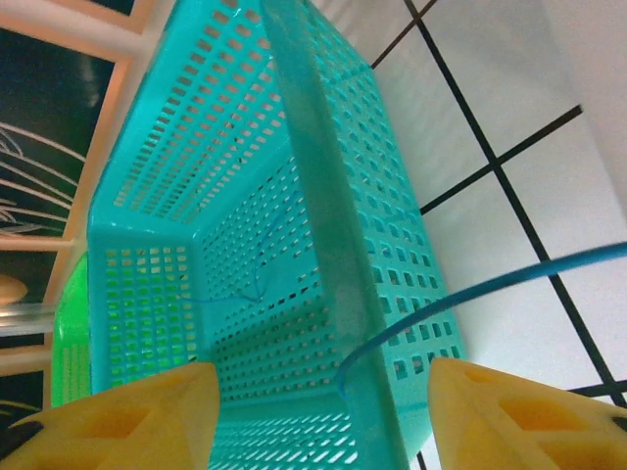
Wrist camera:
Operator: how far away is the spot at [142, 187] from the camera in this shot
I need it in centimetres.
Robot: 35.2
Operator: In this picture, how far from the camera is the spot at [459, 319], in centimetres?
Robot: 18.7
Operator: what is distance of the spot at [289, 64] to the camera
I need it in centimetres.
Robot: 12.6
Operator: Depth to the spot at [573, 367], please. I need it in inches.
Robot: 5.9
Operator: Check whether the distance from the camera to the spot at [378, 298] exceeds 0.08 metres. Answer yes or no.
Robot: yes
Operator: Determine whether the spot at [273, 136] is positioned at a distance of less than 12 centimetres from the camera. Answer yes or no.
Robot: no
